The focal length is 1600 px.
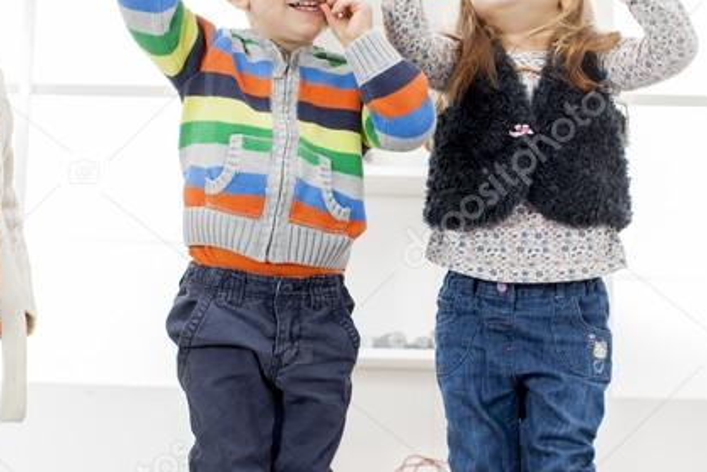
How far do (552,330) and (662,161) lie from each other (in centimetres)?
137

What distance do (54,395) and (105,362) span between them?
5.4 inches

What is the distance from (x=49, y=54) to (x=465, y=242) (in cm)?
156

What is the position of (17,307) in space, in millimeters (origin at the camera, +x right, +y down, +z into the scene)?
(-440, 93, 2122)

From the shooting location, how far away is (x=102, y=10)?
11.5ft

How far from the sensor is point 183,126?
2133 millimetres

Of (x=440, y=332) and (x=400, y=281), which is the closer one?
(x=440, y=332)

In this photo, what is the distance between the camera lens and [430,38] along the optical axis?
2.32 m

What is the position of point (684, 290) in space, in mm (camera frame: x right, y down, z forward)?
(700, 114, 3369)

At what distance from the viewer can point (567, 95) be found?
2239 mm

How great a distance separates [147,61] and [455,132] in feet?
4.39

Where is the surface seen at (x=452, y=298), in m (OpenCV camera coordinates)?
(0.14, 0.09, 2.22)

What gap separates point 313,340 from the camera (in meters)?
2.08

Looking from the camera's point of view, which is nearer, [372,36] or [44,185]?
[372,36]

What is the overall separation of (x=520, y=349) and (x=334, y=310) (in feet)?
0.84

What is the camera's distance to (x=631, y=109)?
3440mm

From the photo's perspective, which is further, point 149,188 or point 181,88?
point 149,188

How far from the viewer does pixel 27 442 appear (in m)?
3.32

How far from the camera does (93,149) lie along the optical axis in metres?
3.45

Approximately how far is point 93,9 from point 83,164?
35cm

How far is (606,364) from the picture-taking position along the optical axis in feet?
7.20
